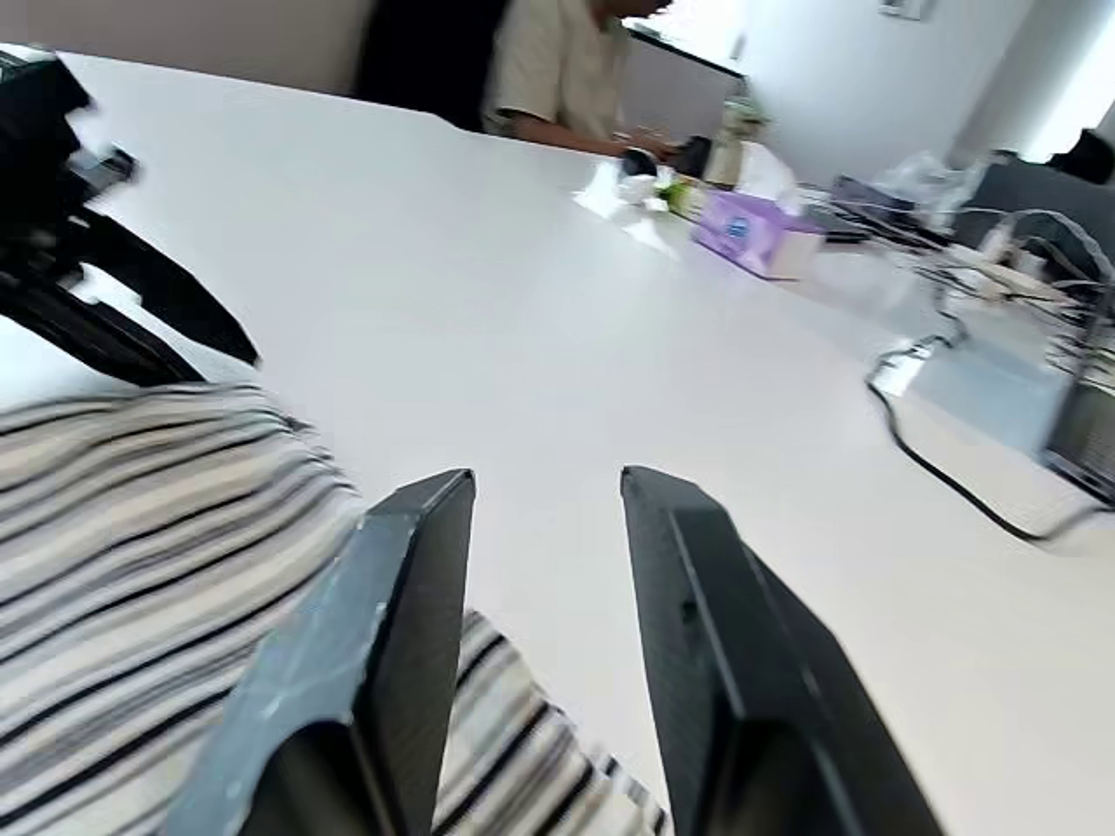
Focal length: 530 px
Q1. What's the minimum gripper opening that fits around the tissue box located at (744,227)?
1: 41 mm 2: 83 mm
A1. 2: 83 mm

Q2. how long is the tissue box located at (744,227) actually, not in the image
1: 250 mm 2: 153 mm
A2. 2: 153 mm

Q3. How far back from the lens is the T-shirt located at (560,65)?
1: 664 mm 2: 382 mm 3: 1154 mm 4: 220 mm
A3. 3: 1154 mm

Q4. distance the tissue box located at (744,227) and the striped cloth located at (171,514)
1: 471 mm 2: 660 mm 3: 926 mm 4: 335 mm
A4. 2: 660 mm

